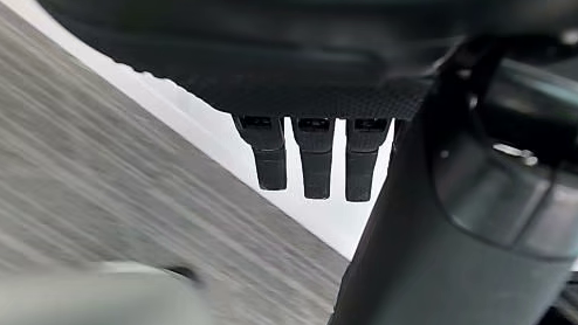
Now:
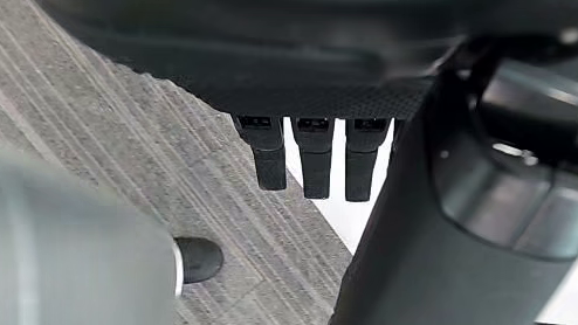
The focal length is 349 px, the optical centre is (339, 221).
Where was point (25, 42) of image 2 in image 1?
out of view
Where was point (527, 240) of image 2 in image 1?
on the gripper
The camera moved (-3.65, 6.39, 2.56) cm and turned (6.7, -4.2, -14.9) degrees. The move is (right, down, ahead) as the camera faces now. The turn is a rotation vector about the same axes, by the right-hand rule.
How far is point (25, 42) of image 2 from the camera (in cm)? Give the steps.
Same point in image 1: out of view, so can't triangulate
Depth by eye ~ 50.0 cm
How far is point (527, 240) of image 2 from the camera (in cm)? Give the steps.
Same point in image 1: it moves with the camera, so can't triangulate
Depth by eye ~ 4.5 cm
